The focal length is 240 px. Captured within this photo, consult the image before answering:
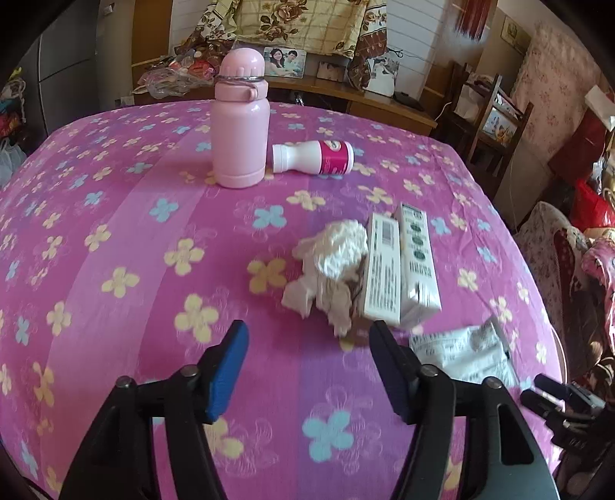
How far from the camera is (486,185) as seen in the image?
111.3 cm

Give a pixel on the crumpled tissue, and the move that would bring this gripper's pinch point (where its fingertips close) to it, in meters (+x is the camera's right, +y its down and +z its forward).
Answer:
(330,265), offset (0.016, -0.034, 0.028)

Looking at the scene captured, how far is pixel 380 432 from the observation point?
137mm

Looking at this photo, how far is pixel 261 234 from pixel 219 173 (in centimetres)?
10.2

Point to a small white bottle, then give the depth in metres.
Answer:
(314, 157), 0.284 metres

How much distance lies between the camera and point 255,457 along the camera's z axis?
0.116 m

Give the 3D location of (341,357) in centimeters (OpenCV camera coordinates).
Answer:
(2.7, 7.2, 17.2)

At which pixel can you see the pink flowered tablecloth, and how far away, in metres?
[115,231], 0.203 metres

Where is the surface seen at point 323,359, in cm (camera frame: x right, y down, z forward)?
(1.2, 7.2, 16.9)

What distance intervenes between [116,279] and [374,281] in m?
0.229

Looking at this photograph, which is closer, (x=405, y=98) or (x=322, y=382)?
(x=322, y=382)

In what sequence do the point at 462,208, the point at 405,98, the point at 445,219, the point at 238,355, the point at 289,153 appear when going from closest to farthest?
the point at 238,355 < the point at 289,153 < the point at 445,219 < the point at 462,208 < the point at 405,98

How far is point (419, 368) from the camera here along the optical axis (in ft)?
0.241

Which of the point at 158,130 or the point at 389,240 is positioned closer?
the point at 389,240

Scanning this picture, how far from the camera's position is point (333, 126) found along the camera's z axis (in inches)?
18.37

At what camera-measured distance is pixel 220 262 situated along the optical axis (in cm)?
20.5

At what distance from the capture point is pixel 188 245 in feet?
0.689

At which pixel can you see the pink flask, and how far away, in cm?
[240,127], 20.9 cm

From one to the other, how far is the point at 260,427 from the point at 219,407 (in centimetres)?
8.8

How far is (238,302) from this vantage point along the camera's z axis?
18.5cm

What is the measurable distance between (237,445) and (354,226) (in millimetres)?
177
